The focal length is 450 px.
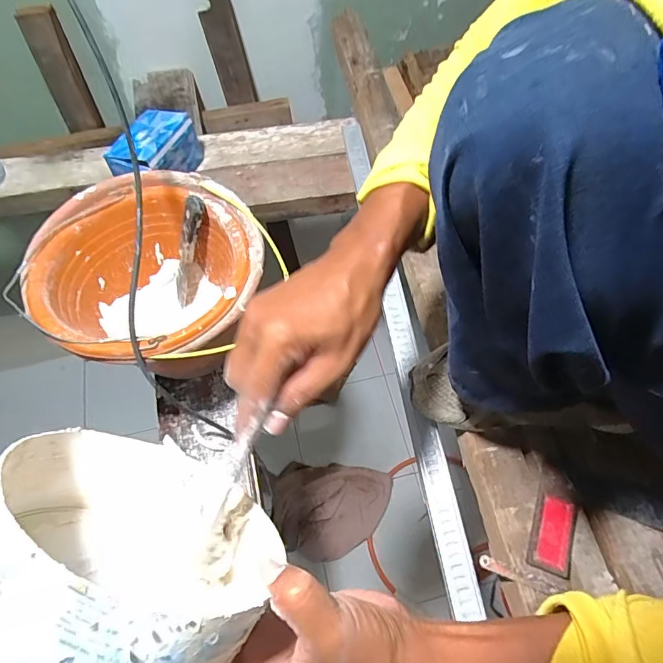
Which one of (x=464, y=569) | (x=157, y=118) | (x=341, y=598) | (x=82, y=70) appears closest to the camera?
(x=341, y=598)

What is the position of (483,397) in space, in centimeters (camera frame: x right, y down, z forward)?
(14.7, 6.4, 44.1)

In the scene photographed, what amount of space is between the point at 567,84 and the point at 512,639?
0.302m

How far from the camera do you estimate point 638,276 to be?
21.6 centimetres

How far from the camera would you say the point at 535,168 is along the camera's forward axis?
196mm

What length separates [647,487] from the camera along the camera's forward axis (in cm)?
53.2

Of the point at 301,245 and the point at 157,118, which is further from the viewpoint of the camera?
the point at 301,245

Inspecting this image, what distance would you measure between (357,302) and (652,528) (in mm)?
470

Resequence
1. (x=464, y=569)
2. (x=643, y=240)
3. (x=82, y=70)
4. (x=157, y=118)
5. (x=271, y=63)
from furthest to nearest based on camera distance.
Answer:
(x=271, y=63)
(x=82, y=70)
(x=157, y=118)
(x=464, y=569)
(x=643, y=240)

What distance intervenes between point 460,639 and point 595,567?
31.6 centimetres

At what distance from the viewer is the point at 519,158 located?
0.649ft

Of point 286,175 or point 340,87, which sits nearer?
point 286,175

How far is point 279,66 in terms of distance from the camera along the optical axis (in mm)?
1098

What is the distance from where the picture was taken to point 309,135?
0.872 metres

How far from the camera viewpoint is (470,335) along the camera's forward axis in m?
0.344

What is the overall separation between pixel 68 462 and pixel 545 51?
0.376 metres

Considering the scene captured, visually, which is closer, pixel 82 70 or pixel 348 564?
pixel 82 70

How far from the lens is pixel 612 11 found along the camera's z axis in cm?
18.6

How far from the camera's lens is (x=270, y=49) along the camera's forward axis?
1057 mm

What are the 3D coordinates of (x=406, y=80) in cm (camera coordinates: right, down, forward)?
(14.5, -48.8, 88.5)

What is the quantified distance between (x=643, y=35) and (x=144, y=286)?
67.0 centimetres

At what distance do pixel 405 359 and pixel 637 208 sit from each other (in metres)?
0.458

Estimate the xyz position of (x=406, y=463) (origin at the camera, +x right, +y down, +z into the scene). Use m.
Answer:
(0.283, 0.496, 1.707)
